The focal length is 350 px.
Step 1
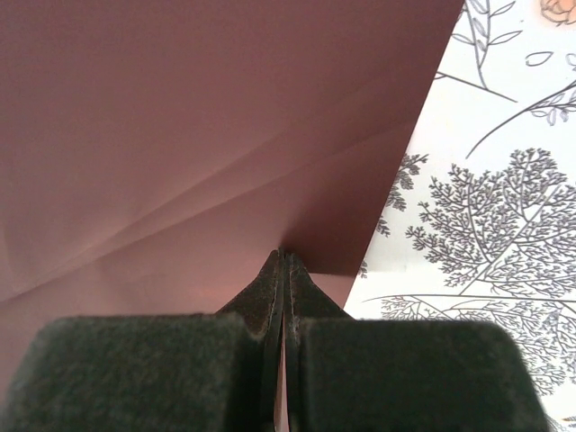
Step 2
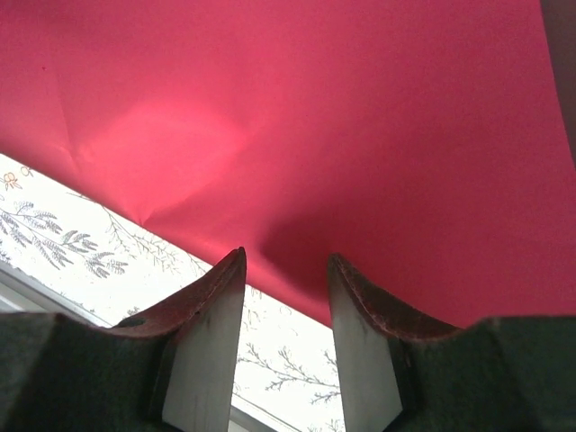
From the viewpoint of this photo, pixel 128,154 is 176 millimetres away.
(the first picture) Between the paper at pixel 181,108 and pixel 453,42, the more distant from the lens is the paper at pixel 181,108.
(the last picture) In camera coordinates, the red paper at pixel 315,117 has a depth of 151 millimetres.
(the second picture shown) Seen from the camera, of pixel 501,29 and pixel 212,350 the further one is pixel 501,29.
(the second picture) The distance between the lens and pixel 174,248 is 195 millimetres.
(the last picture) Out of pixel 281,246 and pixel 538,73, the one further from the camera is pixel 281,246.
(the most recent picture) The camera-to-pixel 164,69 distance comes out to 161 millimetres.
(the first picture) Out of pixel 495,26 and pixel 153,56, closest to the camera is pixel 495,26.
